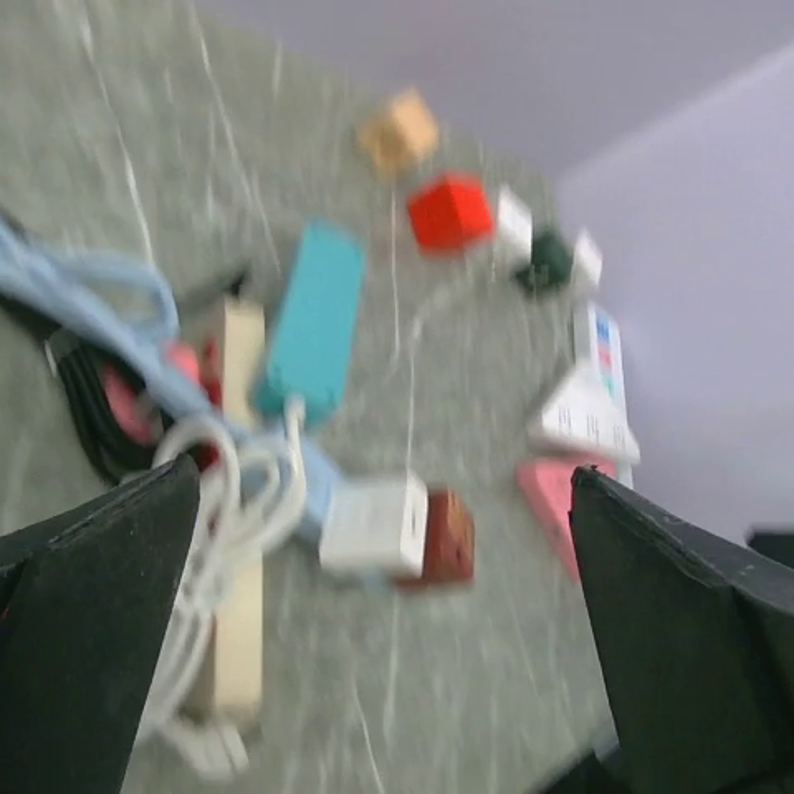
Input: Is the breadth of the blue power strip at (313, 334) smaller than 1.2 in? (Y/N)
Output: N.
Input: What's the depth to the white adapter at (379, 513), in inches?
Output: 15.5
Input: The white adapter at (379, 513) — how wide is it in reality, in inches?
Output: 2.4
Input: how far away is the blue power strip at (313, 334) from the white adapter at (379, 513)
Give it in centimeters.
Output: 12.1
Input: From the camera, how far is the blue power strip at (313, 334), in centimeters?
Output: 41.6
